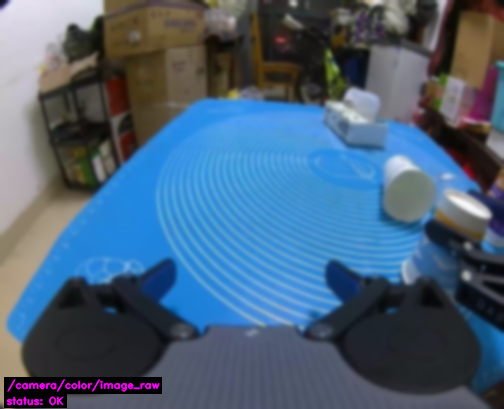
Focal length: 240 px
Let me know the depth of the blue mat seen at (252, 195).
270 mm

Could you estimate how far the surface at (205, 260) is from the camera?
196 mm

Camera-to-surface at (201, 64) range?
1046 mm

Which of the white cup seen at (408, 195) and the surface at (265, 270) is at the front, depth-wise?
the surface at (265, 270)

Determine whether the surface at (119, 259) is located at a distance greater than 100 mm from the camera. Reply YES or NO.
YES

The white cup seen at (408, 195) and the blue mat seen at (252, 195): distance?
182 mm

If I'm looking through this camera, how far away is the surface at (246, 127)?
435 mm

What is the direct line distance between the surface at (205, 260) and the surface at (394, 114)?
1578 mm

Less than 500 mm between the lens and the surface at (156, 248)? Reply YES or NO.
YES

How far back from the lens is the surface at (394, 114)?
1258 mm

